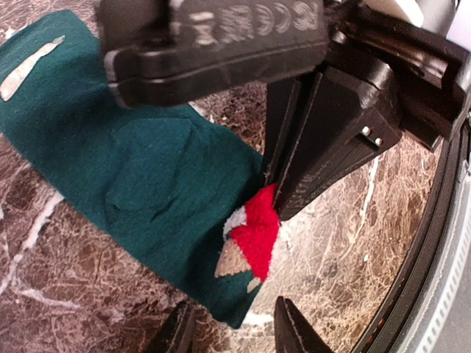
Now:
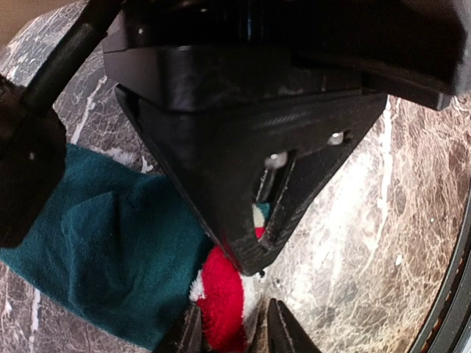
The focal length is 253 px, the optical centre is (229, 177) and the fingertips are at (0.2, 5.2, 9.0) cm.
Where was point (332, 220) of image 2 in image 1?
[331, 212]
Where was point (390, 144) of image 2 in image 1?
[374, 176]
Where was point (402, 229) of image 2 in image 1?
[371, 236]
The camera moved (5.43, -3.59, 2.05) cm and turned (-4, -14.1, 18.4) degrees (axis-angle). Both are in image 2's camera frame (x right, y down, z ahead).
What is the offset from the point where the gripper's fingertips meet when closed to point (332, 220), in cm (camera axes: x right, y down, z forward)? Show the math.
Match in image 1: (331, 212)
Lens distortion: small
Corrected for the turn = (331, 212) rotated by (4, 14.1, -18.4) degrees = (416, 148)
Parallax in x = 416 − 332 = 84 px
Pixels from centre = 416 − 229 = 187 px
Depth = (focal length × move right − pixels from centre × move ahead) ÷ parallax = (253 × 5.43 − 187 × 2.05) ÷ 84 = (1373.79 − 383.35) ÷ 84 = 990.44 ÷ 84 = 11.8 cm
Right of the camera ≈ 5.1 cm
Down from the camera ≈ 2.2 cm
Offset = (right, down, depth) − fingertips = (5.1, 2.2, 11.8) − (0.2, 5.2, 9.0) = (4.9, -3.0, 2.8) cm
Between the fingers? no
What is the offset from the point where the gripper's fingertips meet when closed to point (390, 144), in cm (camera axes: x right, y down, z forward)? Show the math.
Match in image 1: (374, 176)
Lens distortion: large, but it has little effect on this depth
Corrected for the turn = (374, 176) rotated by (4, 14.1, -18.4) degrees = (460, 90)
Parallax in x = 460 − 390 = 70 px
Pixels from centre = 460 − 229 = 231 px
Depth = (focal length × move right − pixels from centre × move ahead) ÷ parallax = (253 × 5.43 − 231 × 2.05) ÷ 70 = (1373.79 − 473.55) ÷ 70 = 900.24 ÷ 70 = 12.9 cm
Right of the camera ≈ 9.6 cm
Down from the camera ≈ -2.0 cm
Offset = (right, down, depth) − fingertips = (9.6, -2.0, 12.9) − (0.2, 5.2, 9.0) = (9.4, -7.2, 3.9) cm
Between the fingers? no
